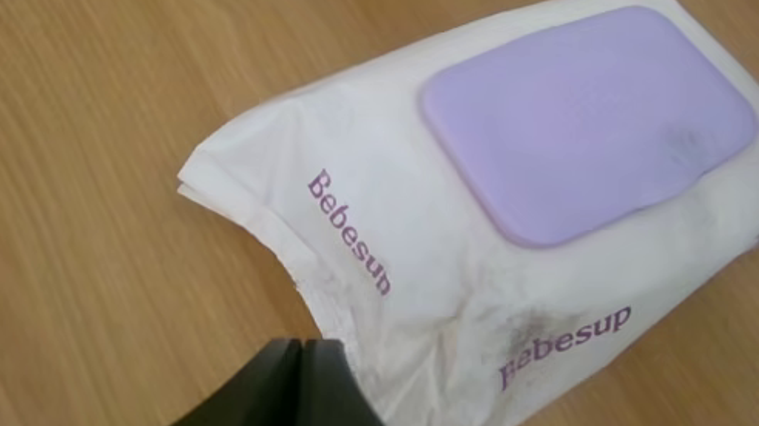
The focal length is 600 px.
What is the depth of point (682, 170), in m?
0.187
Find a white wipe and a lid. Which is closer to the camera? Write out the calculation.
White wipe: pixel (466, 327), depth ≈ 16.4 cm
Lid: pixel (585, 121), depth ≈ 18.9 cm
Comparison: 16.4 < 18.9
Closer to the camera: white wipe
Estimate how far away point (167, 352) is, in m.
0.211
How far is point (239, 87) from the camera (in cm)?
26.6
